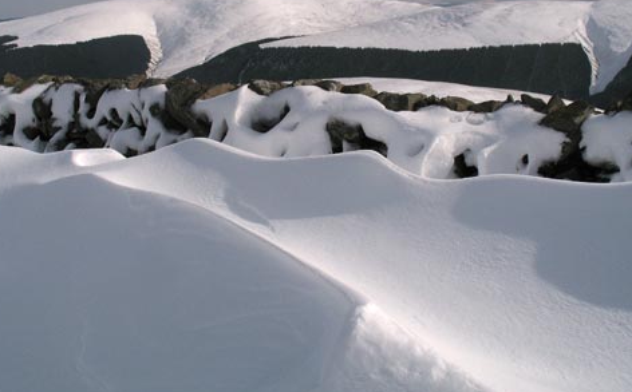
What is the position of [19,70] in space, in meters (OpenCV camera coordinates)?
(-16.86, -7.16, 32.49)

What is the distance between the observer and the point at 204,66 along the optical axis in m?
30.8

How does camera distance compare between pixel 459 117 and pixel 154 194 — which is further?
pixel 459 117

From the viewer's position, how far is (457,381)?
76.6 inches

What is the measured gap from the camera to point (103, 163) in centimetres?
420

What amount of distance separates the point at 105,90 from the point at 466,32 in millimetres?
18490

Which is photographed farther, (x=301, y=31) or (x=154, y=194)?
(x=301, y=31)

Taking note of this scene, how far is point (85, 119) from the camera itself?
295 inches

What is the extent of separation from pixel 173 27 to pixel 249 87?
50.1 m

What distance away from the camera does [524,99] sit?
5.23 metres

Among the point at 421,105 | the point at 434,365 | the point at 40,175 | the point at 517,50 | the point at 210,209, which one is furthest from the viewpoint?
the point at 517,50

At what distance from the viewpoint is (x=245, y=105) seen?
600cm

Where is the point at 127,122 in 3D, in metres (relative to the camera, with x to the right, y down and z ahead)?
(-2.33, -0.91, 7.13)

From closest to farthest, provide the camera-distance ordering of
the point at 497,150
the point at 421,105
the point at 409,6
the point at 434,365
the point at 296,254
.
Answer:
1. the point at 434,365
2. the point at 296,254
3. the point at 497,150
4. the point at 421,105
5. the point at 409,6

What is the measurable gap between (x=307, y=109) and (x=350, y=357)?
3.93m

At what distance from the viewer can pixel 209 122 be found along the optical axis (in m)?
6.29

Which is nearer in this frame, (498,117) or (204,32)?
(498,117)

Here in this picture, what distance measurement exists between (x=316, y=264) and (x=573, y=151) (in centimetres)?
289

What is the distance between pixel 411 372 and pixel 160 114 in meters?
5.36

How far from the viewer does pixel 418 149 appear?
16.5 ft

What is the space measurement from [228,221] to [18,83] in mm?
6480

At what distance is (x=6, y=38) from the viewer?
1823 inches

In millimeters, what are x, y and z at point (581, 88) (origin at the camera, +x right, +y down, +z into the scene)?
(7918, -3197, 17866)
